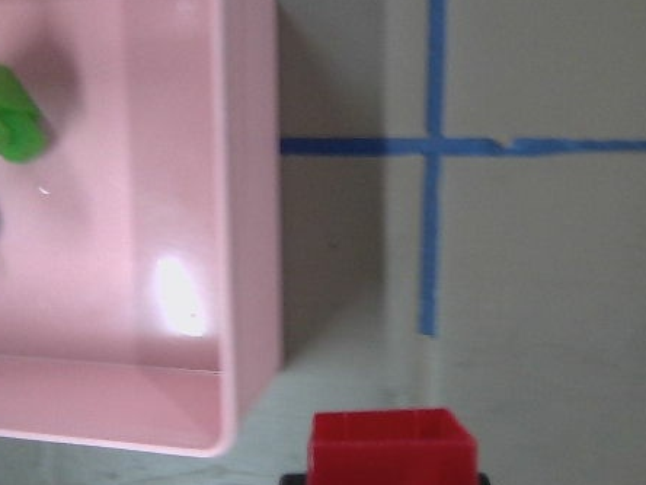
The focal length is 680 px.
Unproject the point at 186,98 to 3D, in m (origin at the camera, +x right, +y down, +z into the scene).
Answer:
(-0.077, -0.082, 0.389)

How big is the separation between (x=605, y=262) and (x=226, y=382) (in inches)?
7.96

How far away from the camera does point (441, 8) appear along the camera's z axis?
356mm

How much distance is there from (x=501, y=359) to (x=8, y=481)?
0.329m

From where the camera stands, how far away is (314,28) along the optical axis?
1.220ft

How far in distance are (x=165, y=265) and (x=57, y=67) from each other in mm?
133

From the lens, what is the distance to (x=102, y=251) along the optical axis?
41.0 cm

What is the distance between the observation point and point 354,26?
36.7cm

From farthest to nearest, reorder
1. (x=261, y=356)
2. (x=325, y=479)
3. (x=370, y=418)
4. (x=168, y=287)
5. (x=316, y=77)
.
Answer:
(x=168, y=287) > (x=316, y=77) > (x=261, y=356) > (x=370, y=418) > (x=325, y=479)

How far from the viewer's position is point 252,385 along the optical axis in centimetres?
32.9

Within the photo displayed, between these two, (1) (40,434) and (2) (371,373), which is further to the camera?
(2) (371,373)

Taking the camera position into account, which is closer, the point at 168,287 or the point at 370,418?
the point at 370,418

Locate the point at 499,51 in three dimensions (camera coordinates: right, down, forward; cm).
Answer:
(9.1, -9.8, 35.1)

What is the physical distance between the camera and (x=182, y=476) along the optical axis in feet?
1.354

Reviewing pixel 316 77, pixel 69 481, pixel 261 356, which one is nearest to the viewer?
pixel 261 356

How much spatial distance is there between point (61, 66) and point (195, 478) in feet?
0.852

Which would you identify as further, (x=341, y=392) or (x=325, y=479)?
(x=341, y=392)

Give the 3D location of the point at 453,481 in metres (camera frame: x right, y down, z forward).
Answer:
(0.025, 0.046, 0.127)

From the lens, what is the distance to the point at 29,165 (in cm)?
41.7

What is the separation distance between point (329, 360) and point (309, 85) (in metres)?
0.154

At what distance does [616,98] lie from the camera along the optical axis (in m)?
0.341

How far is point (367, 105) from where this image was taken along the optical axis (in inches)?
14.53

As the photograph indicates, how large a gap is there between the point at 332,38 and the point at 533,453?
25.0 cm
